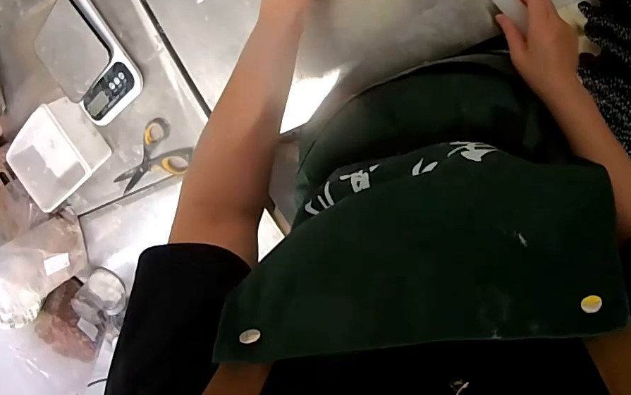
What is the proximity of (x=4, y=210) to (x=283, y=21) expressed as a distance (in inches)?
28.42

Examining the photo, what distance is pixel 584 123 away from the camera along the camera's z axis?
1.226 ft

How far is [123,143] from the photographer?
690mm

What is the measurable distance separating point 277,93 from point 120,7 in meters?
0.337

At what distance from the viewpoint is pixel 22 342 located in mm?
778

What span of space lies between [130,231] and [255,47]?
0.557 m

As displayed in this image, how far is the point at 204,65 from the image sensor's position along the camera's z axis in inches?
22.60

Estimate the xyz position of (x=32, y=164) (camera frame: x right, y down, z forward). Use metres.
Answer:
(-0.565, -0.042, 0.737)

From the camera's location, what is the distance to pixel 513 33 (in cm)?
41.4

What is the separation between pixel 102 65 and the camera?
57.5cm

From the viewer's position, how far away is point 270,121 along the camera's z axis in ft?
1.354

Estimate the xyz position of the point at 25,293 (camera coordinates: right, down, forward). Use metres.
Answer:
(-0.632, 0.246, 0.794)

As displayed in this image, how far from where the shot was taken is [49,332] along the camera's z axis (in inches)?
33.64

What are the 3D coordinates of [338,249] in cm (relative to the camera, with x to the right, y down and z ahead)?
(1.4, 3.1, 26.1)

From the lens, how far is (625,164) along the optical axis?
0.357 metres
